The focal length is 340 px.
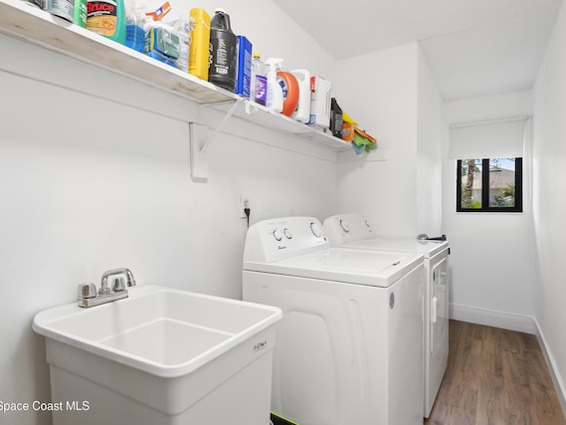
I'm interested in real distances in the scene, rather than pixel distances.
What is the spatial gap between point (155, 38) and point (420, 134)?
2.33 metres

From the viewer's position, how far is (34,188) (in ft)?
3.24

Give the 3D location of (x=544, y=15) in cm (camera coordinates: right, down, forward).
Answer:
(176, -133, 233)

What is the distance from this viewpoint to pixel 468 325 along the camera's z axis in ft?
12.9

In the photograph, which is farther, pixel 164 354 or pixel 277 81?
pixel 277 81

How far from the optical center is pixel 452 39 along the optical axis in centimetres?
267

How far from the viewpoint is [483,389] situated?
2.53 metres

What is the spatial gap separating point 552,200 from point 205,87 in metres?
2.73

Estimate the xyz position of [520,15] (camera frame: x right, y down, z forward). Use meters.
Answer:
(1.60, -1.33, 2.32)

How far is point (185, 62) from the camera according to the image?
1.16 m

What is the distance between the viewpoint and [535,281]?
3.55 meters

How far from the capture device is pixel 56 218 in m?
1.04

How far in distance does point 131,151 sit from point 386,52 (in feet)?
7.71

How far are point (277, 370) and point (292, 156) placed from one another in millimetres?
1346

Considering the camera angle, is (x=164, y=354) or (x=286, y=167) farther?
(x=286, y=167)

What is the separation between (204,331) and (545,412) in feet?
8.04

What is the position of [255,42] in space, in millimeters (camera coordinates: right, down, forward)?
(-162, -977, 1937)

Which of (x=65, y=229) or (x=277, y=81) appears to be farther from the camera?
(x=277, y=81)

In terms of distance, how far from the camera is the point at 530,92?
3.78 meters

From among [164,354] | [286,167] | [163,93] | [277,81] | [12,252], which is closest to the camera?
[12,252]

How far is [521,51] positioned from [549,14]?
596mm

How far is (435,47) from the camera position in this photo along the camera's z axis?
110 inches

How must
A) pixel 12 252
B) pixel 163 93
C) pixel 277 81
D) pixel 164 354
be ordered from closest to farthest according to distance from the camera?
pixel 12 252 → pixel 164 354 → pixel 163 93 → pixel 277 81
